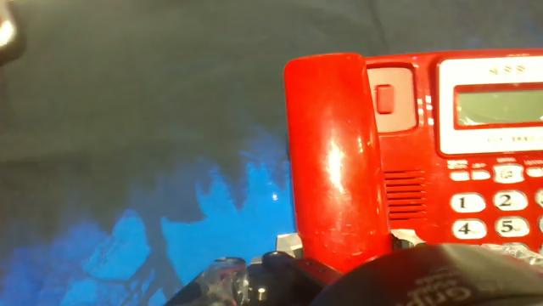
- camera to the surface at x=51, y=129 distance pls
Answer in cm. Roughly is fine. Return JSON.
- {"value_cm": 32}
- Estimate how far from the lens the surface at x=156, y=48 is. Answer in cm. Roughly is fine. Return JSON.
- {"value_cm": 34}
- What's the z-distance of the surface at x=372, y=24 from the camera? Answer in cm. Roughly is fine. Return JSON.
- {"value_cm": 34}
